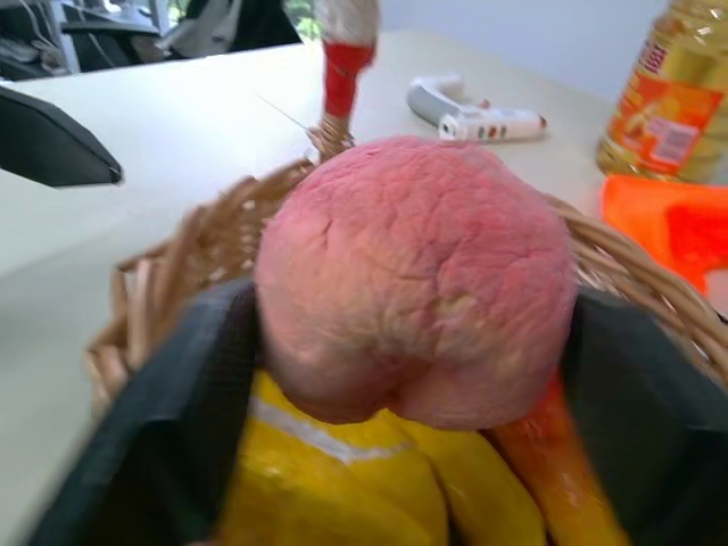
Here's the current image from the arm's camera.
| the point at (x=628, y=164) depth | 41.2 centimeters |
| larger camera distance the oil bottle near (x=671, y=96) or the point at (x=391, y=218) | The oil bottle near (x=671, y=96) |
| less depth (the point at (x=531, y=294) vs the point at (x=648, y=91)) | The point at (x=531, y=294) |
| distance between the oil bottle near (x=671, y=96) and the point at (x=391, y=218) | 42.0 centimeters |
